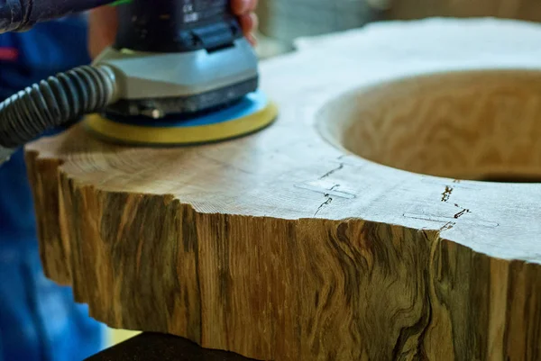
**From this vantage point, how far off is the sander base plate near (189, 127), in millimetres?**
It's roughly 828 mm from the lens.

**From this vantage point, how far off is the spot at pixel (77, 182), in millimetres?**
It's roughly 751 mm from the lens.

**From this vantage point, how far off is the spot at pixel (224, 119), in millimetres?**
It's roughly 843 mm from the lens.

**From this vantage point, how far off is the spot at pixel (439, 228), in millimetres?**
It's roughly 665 mm from the lens.

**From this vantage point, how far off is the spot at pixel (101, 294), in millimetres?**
It's roughly 764 mm from the lens.

